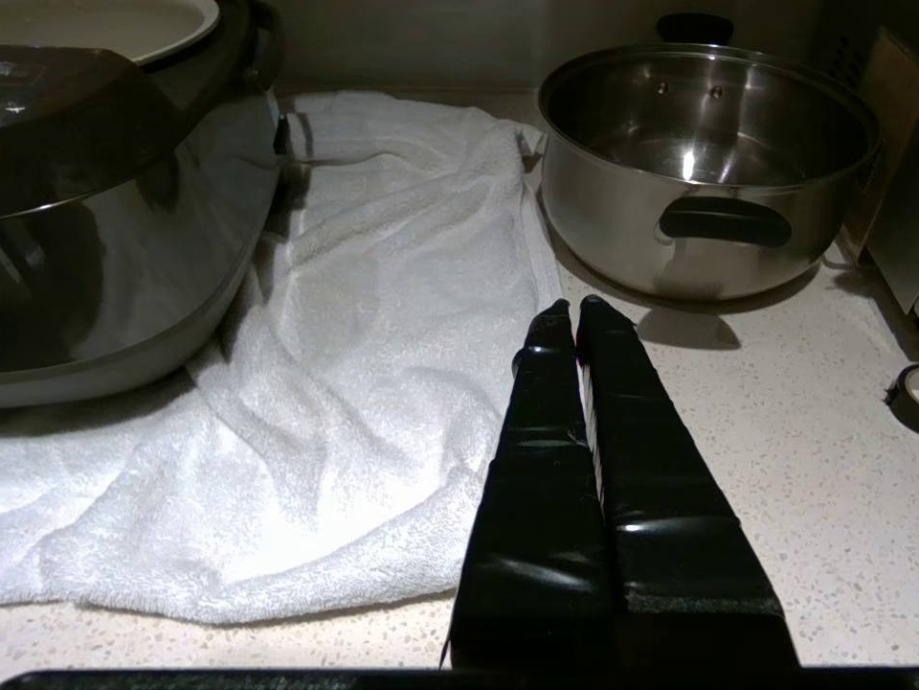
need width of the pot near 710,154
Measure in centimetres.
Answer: 22.8 centimeters
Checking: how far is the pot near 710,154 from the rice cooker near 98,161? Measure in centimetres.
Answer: 47.2 centimeters
